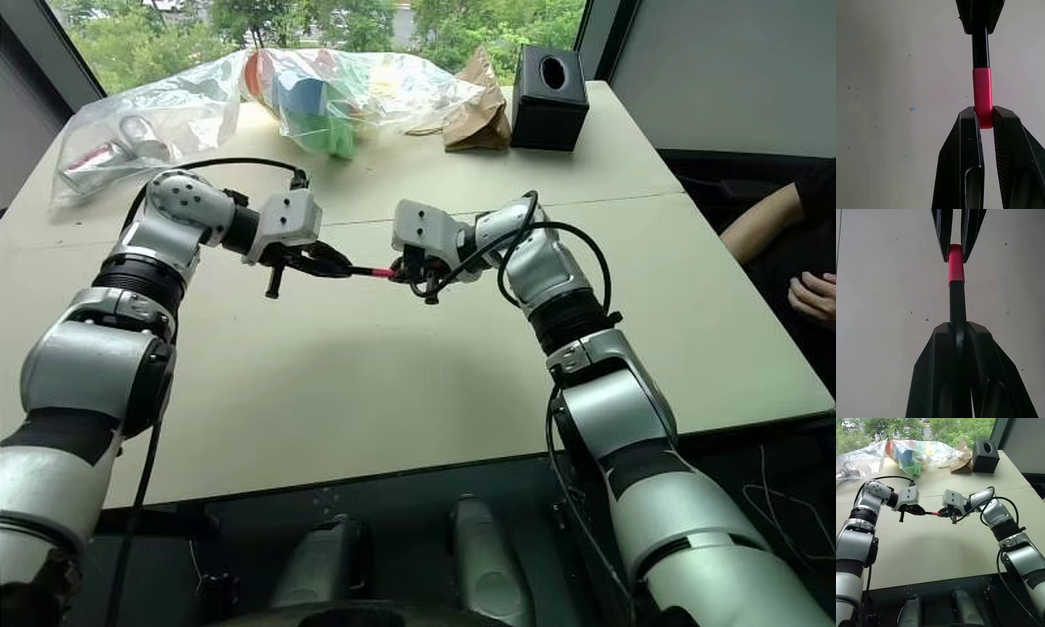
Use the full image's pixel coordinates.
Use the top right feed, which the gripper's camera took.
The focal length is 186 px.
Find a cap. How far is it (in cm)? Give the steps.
Pixel: (982, 96)
Edge pixels: (981, 68), (984, 128)
Span in the image = √((984 - 981)² + (128 - 68)²) = 60 px
True span ≈ 3.3 cm
Distance = focal length × true span / span in the image = 186 × 3.3 / 60 = 10.2 cm
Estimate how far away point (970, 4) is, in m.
0.101
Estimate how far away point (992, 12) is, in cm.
10.3
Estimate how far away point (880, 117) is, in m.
0.173
